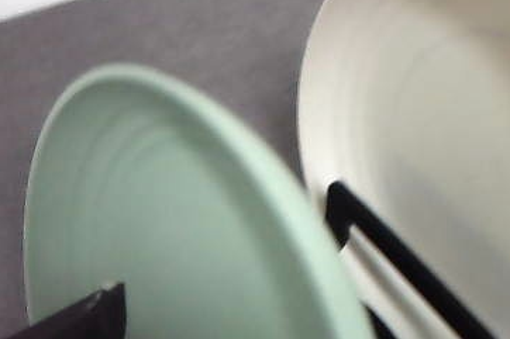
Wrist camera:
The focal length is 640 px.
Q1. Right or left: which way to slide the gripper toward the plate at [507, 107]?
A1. Confirmed: right.

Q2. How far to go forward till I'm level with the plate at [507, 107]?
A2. 0.139 m ahead.

